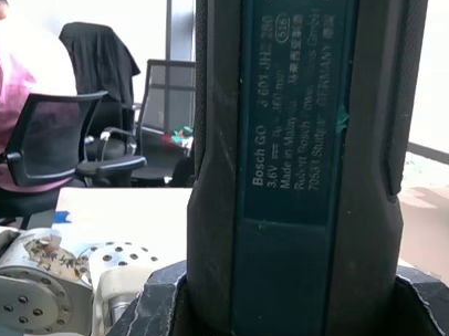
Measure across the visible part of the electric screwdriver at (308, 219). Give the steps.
True size: about 3.4 cm
Edge pixels: (188, 215), (401, 223)
Size in the image = sqrt((401 - 188)^2 + (223 - 215)^2) = 213 px
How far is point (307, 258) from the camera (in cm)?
6.5
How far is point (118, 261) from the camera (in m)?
0.273
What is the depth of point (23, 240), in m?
0.277
